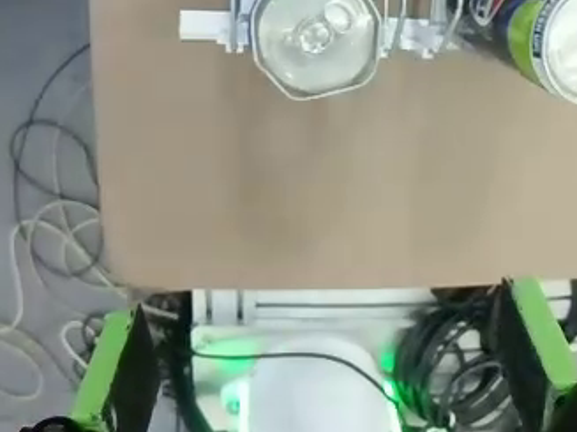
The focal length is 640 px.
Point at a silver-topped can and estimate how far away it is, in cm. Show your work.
Location: (314, 18)
Edges: (251, 27), (380, 27)
Span in the image = 380 - 251 = 129 px
Real span: about 4.9 cm
Depth = focal length * real span / span in the image = 640 * 4.9 / 129 = 24.3 cm
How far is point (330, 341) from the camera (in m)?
0.59
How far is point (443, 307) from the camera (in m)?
0.60
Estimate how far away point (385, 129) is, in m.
0.40
